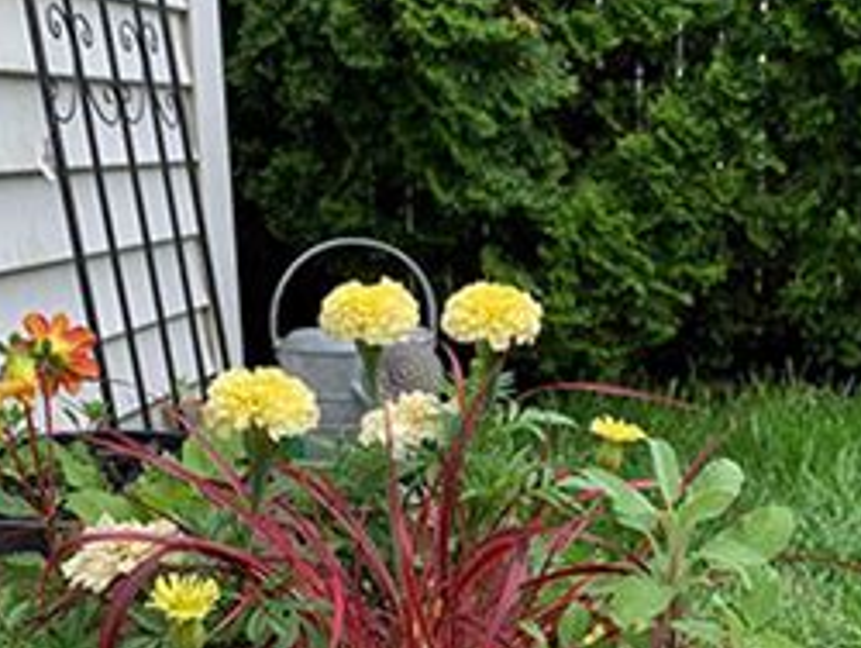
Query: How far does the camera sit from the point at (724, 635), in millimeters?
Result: 1237 mm
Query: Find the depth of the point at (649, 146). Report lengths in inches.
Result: 128.7 in
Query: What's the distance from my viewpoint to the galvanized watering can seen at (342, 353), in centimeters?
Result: 285.5 cm
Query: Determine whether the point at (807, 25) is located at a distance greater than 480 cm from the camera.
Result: no
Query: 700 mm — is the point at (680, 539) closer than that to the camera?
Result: no
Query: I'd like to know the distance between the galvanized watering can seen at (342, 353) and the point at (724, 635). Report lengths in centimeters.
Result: 167.1 cm
